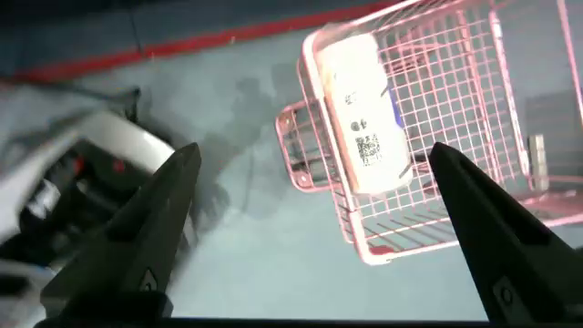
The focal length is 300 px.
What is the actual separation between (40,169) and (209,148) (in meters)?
0.479

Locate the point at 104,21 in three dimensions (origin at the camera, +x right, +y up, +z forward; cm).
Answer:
(-57.9, 44.9, 93.9)

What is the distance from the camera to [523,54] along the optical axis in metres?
1.125

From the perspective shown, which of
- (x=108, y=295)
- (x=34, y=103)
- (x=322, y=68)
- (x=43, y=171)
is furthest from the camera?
(x=34, y=103)

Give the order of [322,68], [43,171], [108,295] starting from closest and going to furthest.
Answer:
[108,295]
[322,68]
[43,171]

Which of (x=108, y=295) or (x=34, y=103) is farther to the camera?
(x=34, y=103)

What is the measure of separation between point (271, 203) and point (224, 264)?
0.994ft

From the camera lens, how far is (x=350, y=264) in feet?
3.837

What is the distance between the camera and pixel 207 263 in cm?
115.0

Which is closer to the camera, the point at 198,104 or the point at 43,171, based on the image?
the point at 43,171

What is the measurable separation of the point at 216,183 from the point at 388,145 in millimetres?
844

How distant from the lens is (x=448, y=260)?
1.183m

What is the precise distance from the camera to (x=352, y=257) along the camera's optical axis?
1161 millimetres

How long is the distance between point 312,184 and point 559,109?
102.7 cm

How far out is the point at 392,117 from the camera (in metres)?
0.361

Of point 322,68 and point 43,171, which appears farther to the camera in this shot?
point 43,171

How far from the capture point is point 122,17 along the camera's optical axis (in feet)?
3.046

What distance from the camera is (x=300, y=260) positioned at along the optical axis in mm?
1160

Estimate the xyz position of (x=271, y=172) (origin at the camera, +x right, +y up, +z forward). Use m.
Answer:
(-0.064, -0.032, 1.107)

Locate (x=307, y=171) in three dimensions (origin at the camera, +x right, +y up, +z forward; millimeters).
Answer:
(67, -28, 1071)

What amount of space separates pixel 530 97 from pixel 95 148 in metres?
1.528

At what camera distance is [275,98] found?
1.074 metres

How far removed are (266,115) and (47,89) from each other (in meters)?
0.750
